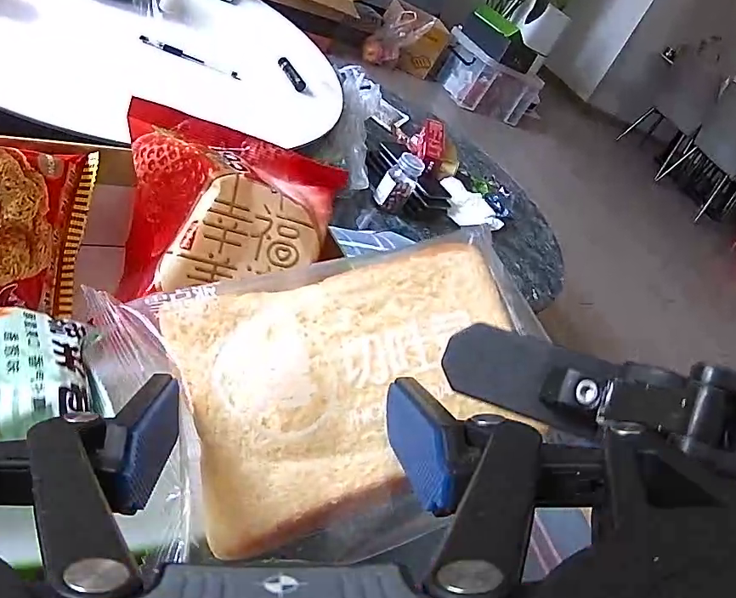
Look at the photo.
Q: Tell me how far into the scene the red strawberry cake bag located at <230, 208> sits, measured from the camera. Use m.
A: roughly 0.286 metres
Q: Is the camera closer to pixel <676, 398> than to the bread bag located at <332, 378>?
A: yes
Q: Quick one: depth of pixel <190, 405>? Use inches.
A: roughly 5.8 inches
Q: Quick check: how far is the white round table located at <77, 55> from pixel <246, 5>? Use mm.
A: roughly 494 millimetres
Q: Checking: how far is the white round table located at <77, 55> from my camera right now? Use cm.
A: roughly 65.9 centimetres
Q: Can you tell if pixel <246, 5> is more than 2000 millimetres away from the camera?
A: no
